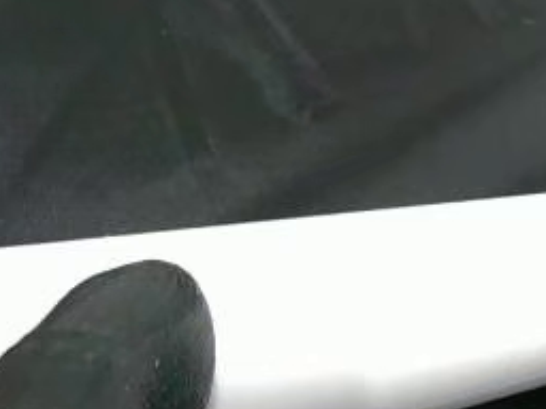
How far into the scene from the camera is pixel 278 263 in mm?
119

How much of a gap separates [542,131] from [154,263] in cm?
13.6

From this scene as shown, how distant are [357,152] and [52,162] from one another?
6.1 cm

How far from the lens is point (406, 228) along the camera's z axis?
12.9cm

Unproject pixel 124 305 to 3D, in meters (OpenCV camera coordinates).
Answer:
(-0.014, 0.010, 0.085)

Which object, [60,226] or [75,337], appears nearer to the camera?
[75,337]

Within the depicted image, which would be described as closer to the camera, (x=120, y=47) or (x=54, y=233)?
(x=54, y=233)

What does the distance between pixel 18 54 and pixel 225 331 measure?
0.345 feet

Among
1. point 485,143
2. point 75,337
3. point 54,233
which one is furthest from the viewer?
point 485,143

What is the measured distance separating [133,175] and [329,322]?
6.8 cm

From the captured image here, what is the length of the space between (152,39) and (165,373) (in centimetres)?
13.4

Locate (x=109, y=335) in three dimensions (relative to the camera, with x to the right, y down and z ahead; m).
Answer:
(-0.014, 0.012, 0.078)

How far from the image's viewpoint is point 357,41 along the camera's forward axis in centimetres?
22.0

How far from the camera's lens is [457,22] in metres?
0.237

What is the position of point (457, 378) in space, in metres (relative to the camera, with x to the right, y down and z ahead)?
(0.027, 0.025, 0.123)

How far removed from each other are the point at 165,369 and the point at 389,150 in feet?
0.378

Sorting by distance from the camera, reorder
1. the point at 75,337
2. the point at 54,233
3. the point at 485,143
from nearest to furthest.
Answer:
the point at 75,337 → the point at 54,233 → the point at 485,143

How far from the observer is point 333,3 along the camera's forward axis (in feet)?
0.766

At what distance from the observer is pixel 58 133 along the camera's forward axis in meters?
0.175

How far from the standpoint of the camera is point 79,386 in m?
0.071

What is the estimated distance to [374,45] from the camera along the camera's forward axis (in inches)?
8.69

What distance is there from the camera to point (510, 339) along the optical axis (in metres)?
0.126
